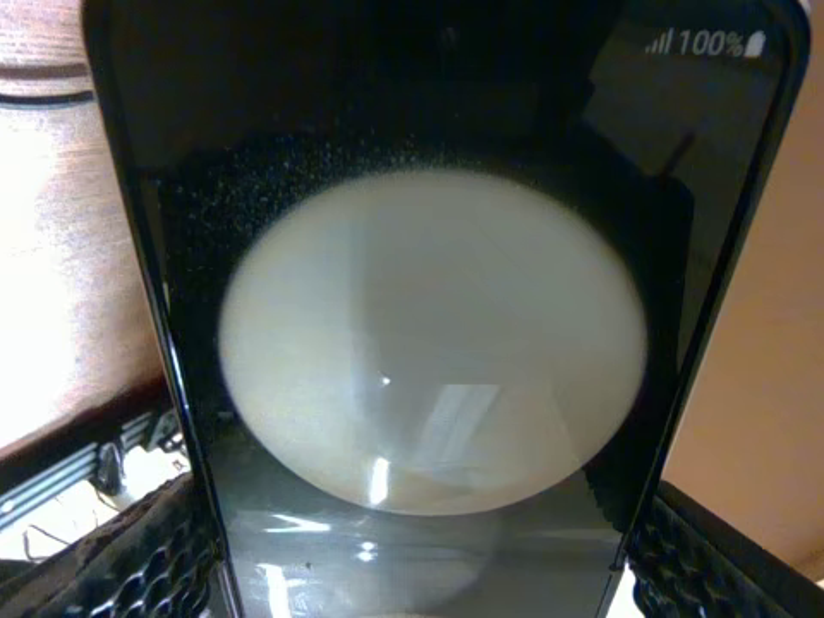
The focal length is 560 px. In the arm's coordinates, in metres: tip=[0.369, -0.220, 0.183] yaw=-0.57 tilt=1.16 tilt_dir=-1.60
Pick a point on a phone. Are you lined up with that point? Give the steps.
Phone: at (442, 181)
Spot straight below the gripper: (427, 506)
Gap right in the picture ≈ 0.032 m
Gap up in the picture ≈ 0.043 m
Picture right, in the arm's axes = (cos(yaw), sin(yaw)) = (cos(-0.57), sin(-0.57)) = (0.842, -0.540)
Picture up, in the arm's axes = (-sin(yaw), cos(yaw)) = (0.540, 0.842)
Move = gap right · picture right + gap up · picture up = 0.032 · (0.842, -0.540) + 0.043 · (0.540, 0.842) = (0.050, 0.019) m
Goal = tip + move = (0.369, -0.220) + (0.050, 0.019) = (0.419, -0.201) m
Length of the move = √(0.050² + 0.019²) = 0.053 m
Lined up (within 0.02 m)? 0.053 ≥ 0.02, so no
